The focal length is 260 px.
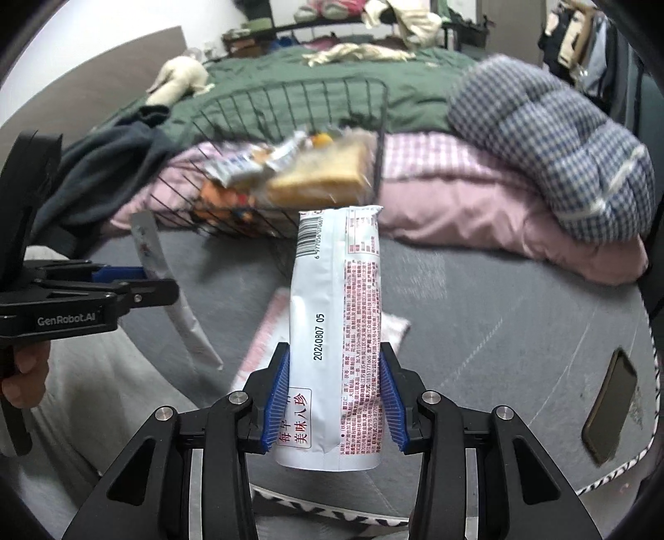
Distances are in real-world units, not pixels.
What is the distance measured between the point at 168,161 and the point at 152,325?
1.239ft

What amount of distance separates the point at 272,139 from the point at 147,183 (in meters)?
0.306

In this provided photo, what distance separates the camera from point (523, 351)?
0.221 meters

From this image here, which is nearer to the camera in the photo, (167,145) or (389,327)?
(389,327)

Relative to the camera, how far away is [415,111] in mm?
367

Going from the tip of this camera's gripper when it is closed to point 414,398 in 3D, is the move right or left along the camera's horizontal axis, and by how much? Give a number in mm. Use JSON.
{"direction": "right", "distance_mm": 28}

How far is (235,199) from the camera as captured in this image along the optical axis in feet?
0.939

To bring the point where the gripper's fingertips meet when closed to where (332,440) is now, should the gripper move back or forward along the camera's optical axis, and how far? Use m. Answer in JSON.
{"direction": "back", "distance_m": 0.035}

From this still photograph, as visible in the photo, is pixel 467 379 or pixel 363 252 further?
pixel 467 379

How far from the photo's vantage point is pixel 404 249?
316 millimetres

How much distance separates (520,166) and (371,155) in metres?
0.243

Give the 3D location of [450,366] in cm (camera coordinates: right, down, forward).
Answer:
(12.2, 9.1, 22.9)

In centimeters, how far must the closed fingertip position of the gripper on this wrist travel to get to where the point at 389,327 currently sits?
14.4

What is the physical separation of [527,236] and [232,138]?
0.528m

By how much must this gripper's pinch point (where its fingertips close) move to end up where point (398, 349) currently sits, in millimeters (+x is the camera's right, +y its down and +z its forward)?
(68, 37, 117)

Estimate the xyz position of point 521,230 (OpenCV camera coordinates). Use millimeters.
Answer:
(259, -63, 271)

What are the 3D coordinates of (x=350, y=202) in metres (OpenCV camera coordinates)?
(0.017, -0.063, 0.208)

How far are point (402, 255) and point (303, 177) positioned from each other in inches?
6.43

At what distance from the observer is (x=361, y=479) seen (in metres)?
0.178

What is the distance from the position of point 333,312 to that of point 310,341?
0.016 metres

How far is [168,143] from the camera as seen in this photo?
1.409 feet

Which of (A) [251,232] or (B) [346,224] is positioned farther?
(A) [251,232]

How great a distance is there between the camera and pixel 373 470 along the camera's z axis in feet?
0.597

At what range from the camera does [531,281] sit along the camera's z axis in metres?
0.265

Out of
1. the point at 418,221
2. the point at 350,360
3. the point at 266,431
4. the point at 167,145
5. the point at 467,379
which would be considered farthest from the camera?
the point at 167,145

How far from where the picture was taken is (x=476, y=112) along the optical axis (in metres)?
0.280

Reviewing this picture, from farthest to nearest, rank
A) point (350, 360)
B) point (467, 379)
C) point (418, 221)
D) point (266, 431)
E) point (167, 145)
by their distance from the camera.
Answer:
point (167, 145) > point (418, 221) > point (467, 379) > point (350, 360) > point (266, 431)
